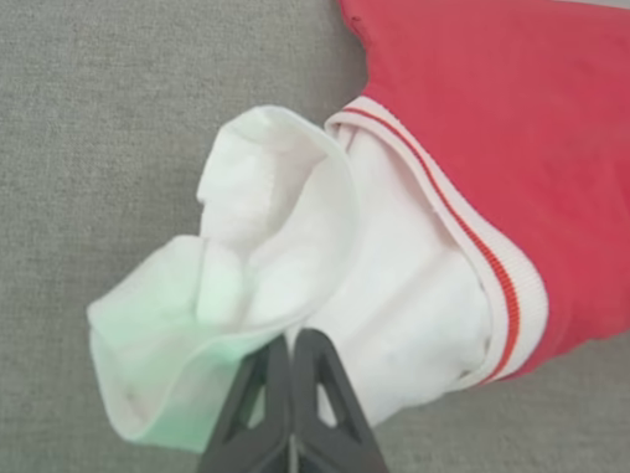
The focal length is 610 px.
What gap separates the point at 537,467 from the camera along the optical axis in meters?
0.173

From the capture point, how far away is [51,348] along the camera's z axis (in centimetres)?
17.5

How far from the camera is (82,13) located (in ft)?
0.801

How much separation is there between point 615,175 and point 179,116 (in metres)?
0.150

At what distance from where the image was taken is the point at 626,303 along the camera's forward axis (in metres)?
0.178

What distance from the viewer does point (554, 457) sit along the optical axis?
17.5 centimetres

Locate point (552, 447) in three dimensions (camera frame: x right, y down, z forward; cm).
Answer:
(6.9, 6.1, 17.6)

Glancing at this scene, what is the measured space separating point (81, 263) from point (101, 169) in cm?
3.6

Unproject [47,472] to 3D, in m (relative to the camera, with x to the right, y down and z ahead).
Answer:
(-0.072, 0.063, 0.159)

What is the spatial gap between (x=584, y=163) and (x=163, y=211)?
0.138m

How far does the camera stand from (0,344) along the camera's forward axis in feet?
0.573

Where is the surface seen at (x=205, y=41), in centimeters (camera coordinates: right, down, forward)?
(-4.4, -7.7, 24.1)

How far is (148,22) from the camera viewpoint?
0.801 feet

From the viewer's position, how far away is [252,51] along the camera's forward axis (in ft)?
0.794

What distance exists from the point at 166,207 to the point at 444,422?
11.0 cm

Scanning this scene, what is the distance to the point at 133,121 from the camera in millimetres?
218
